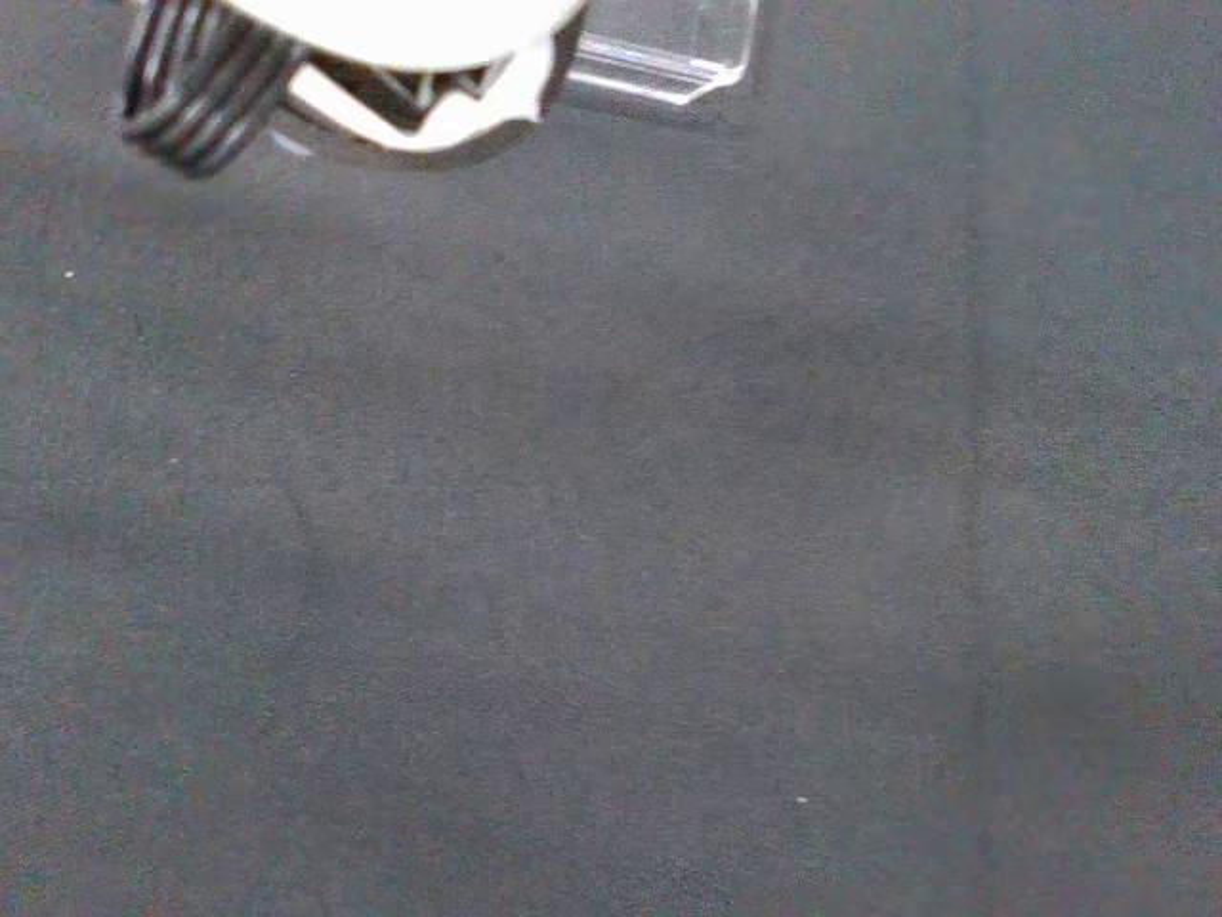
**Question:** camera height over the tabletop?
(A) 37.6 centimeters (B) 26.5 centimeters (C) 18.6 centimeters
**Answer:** C

